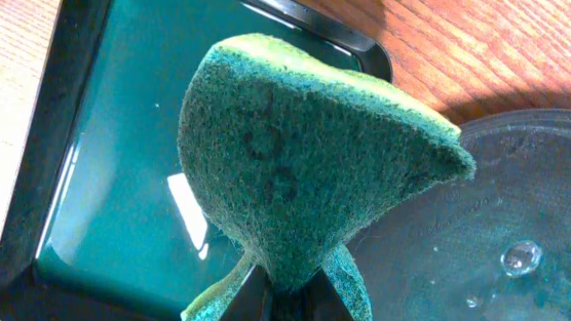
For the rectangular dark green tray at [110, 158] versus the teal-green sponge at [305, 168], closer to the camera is the teal-green sponge.
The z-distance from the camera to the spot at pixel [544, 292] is 11.7 inches.
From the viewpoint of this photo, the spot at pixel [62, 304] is 10.1 inches away.
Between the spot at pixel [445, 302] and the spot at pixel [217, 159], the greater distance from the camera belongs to the spot at pixel [445, 302].
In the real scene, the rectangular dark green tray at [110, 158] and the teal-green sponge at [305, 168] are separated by 8.4 inches, point to point.
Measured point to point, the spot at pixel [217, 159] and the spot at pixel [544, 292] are 14.0 inches apart.
